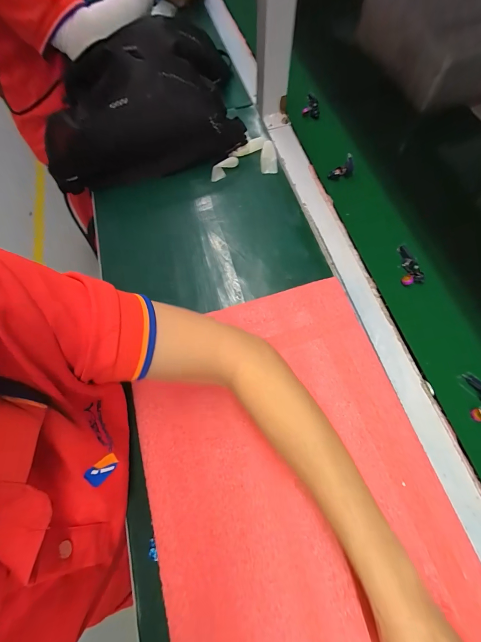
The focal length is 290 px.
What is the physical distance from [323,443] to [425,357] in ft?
1.062

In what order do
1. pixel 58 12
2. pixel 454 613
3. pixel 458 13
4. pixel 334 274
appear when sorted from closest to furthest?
pixel 454 613, pixel 334 274, pixel 458 13, pixel 58 12

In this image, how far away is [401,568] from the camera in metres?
0.211

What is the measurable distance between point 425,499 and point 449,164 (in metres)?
0.677

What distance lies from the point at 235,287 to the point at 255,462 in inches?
8.13

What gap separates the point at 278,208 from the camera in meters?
0.417

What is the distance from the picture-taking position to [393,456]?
0.279 m

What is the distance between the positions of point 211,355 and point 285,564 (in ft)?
0.645

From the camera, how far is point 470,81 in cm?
43.8

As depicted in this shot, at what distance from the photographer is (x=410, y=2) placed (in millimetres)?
443

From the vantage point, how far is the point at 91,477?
227 millimetres

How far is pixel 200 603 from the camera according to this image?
0.245m

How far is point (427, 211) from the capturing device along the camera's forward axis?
710 mm

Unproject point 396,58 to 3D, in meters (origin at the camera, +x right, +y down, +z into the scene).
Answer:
(0.268, -0.451, 0.495)

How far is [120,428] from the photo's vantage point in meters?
0.273

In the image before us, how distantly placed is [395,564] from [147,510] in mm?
223

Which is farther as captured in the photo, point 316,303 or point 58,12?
point 58,12

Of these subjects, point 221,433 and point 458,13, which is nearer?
point 221,433

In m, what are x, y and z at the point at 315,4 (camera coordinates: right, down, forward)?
(0.204, -0.861, 0.784)

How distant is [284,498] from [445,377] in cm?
33.2

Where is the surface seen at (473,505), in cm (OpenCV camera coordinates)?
(22.1, 17.5, 27.3)

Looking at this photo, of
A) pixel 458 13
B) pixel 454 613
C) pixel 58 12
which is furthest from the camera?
pixel 58 12

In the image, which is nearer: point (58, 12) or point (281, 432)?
point (281, 432)
